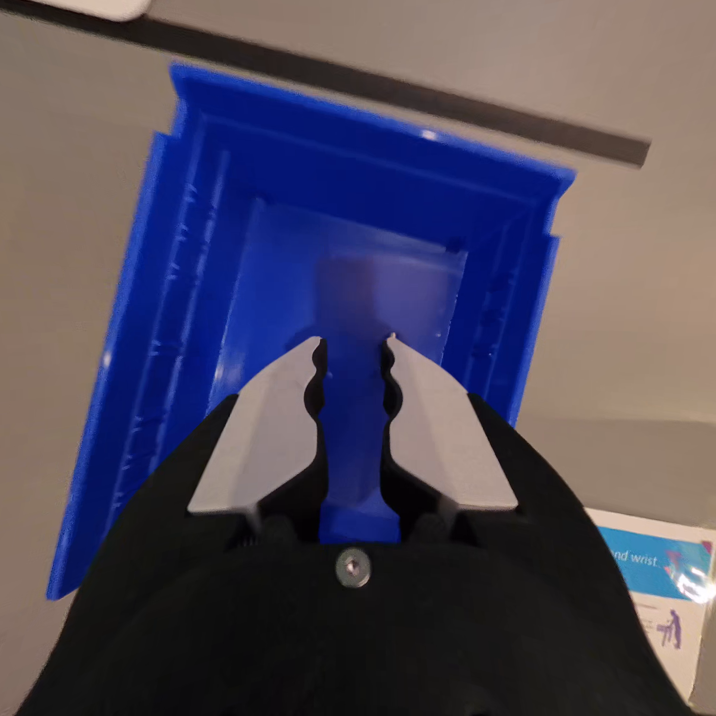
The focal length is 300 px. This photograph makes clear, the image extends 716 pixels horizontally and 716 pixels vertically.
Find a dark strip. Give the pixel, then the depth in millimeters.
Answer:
[387, 89], 252 millimeters

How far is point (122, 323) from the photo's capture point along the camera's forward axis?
0.504 ft

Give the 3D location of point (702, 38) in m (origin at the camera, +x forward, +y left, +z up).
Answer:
(0.257, -0.295, 0.274)

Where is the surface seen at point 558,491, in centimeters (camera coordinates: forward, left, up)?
(6.7, -4.5, -3.0)

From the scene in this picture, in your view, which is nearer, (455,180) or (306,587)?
(306,587)

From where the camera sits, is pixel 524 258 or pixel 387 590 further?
pixel 524 258

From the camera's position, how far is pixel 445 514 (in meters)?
0.06

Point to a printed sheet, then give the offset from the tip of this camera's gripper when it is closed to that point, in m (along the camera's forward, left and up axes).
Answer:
(666, 604), offset (0.119, -0.273, -0.223)

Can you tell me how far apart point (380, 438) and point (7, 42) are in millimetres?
446

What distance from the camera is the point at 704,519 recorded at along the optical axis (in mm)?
265

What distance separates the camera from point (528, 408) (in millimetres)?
261

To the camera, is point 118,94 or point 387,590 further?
point 118,94

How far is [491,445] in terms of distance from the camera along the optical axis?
78mm

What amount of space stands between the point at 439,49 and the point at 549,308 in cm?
23.7

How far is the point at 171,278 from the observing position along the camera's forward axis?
0.582 ft

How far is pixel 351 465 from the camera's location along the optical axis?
0.845 ft

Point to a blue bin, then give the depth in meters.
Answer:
(186, 294), 0.194 meters

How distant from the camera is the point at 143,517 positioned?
0.06 m

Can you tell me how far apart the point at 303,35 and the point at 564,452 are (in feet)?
1.36

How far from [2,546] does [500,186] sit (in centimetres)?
46.7
